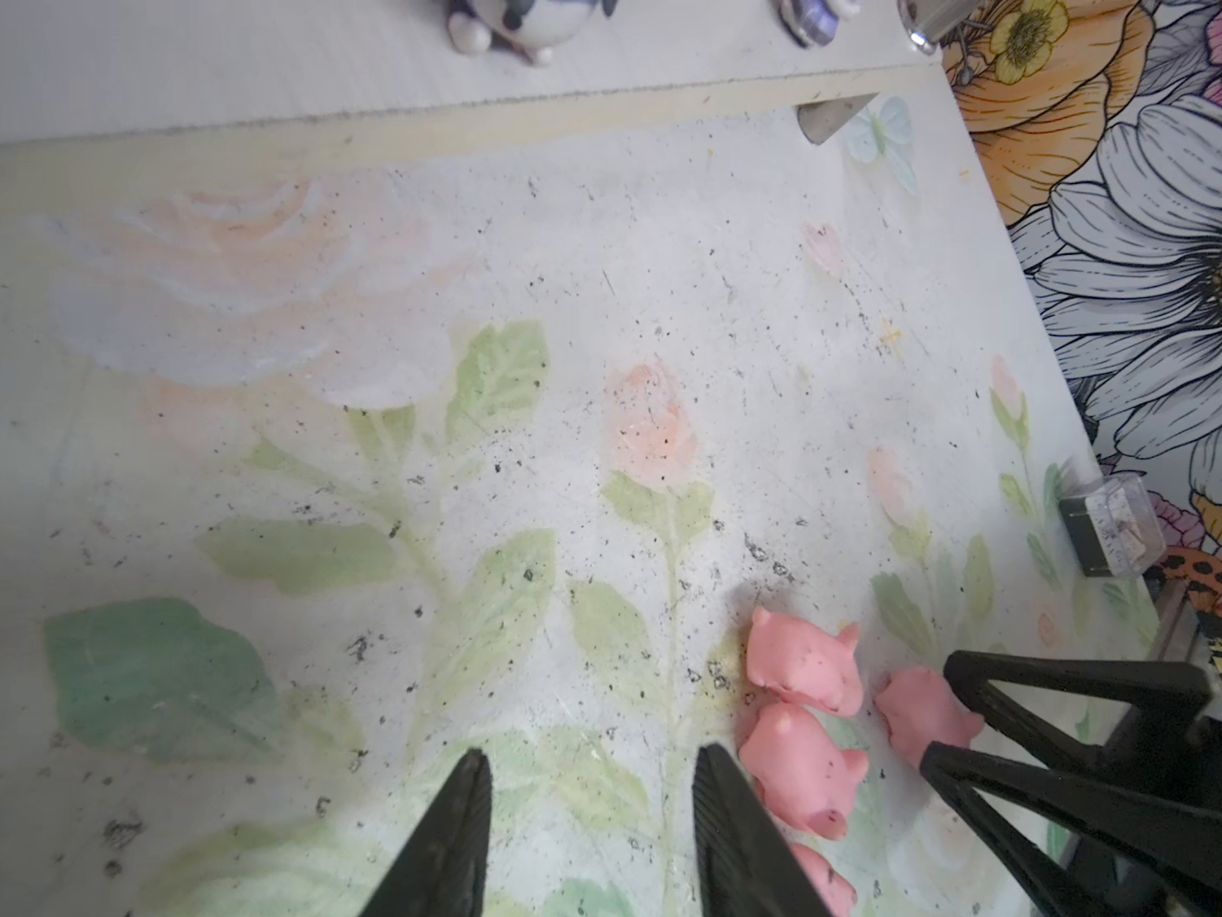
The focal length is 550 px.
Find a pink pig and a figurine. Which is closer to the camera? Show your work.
Pink pig: at (808, 775), depth ≈ 18.7 cm
Figurine: at (922, 710), depth ≈ 24.0 cm
Compare the depths: 18.7 < 24.0
Answer: pink pig
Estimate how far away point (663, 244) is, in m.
0.24
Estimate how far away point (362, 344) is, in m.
0.16
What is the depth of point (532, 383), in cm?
19.2
